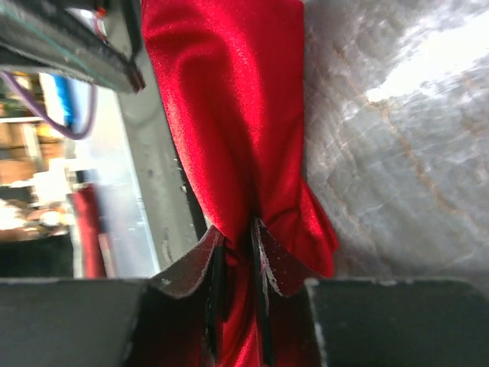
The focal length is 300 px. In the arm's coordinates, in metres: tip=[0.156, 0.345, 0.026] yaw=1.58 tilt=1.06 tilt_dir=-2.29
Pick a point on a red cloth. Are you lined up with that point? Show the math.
Red cloth: at (226, 56)
Going straight down, the gripper lands at: (266, 218)
Error right in the image ≈ 0.016 m, ignoring height (the point only appears left of the landing spot because of the viewpoint)
Error up in the image ≈ 0.075 m
Image right, in the arm's axes = (cos(yaw), sin(yaw)) = (cos(1.58), sin(1.58)) = (-0.009, 1.000)
Image up, in the arm's axes = (-sin(yaw), cos(yaw)) = (-1.000, -0.009)
Move = error right × image right + error up × image up = 0.016 × (-0.009, 1.000) + 0.075 × (-1.000, -0.009) = (-0.075, 0.015) m
Target = tip + move = (0.156, 0.345) + (-0.075, 0.015) = (0.081, 0.360) m
Distance to move = √((-0.075)² + 0.015²) = 0.076 m
Lined up (within 0.02 m)? 0.076 ≥ 0.02, so no
